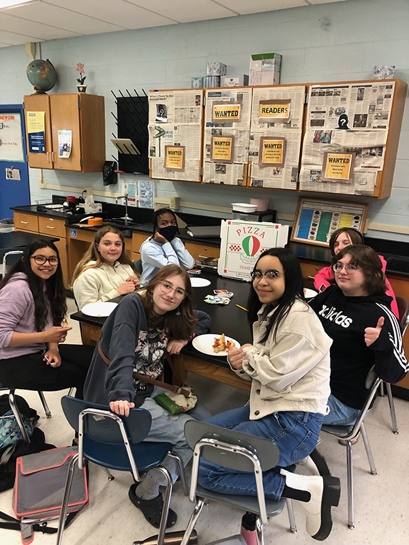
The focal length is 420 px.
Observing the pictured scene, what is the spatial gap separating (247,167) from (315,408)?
7.87 feet

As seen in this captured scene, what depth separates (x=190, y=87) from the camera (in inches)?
160

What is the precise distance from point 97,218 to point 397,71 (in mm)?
3058

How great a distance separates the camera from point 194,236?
12.1 ft

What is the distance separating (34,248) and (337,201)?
2.43m

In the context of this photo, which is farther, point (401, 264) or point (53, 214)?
point (53, 214)

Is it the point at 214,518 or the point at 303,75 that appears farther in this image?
the point at 303,75

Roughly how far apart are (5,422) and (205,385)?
134 cm

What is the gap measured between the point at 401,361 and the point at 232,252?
1.30 m

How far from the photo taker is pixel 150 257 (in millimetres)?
2818

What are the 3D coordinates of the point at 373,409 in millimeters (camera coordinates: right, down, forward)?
(1166, 944, 2869)

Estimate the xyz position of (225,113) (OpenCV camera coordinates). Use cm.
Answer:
(18, -132, 345)

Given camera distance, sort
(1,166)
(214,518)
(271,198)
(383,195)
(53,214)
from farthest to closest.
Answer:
(1,166)
(53,214)
(271,198)
(383,195)
(214,518)

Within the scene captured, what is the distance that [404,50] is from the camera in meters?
3.01

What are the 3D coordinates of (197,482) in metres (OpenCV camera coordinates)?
(-0.02, 0.73, 1.44)

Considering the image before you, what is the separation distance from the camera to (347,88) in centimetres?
293

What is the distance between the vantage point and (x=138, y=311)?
1.78 m

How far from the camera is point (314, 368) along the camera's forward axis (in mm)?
1497

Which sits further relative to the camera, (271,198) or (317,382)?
(271,198)

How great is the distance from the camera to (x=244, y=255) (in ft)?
8.96

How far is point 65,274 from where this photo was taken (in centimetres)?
465

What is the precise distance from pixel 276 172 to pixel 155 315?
76.7 inches

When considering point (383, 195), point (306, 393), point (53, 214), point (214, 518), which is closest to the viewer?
point (306, 393)
